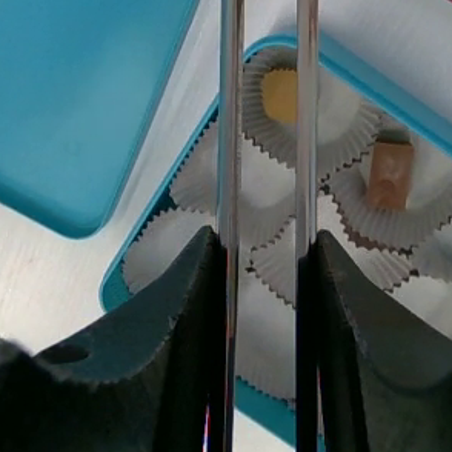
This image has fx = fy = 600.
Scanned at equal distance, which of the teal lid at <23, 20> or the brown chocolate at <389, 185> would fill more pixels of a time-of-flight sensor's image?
The teal lid
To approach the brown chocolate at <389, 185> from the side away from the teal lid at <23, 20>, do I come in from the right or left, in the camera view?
Right
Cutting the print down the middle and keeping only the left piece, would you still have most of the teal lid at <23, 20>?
Yes
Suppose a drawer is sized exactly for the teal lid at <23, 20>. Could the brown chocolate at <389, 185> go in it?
Yes
